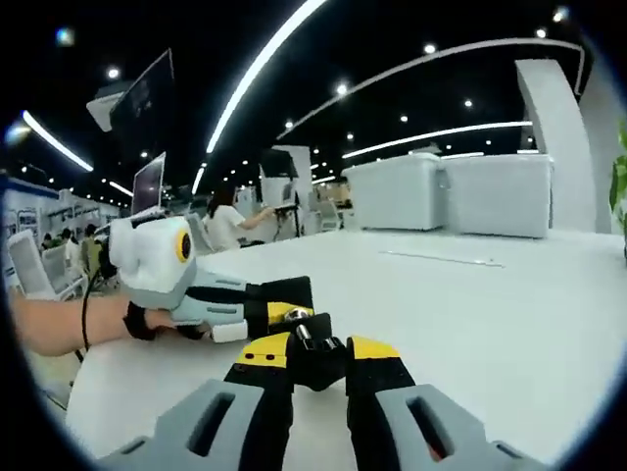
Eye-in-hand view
Q1. Is point 374,288 at a shallower depth than point 431,168?
A1. yes

Q2. please estimate depth for point 423,215
Measure in cm.
A2. 67.7

Q3. Range to point 161,236? Measure in cm.
A3. 12.4

Q4. Next, the distance between point 161,236 and point 423,215. Measure in cm.
A4. 74.2

Q5. Is point 441,84 less than 100 cm away from where the picture was taken?
A5. no

Q6. Next, the distance between point 180,173 and point 170,255. Measure in cm.
A6. 583.4

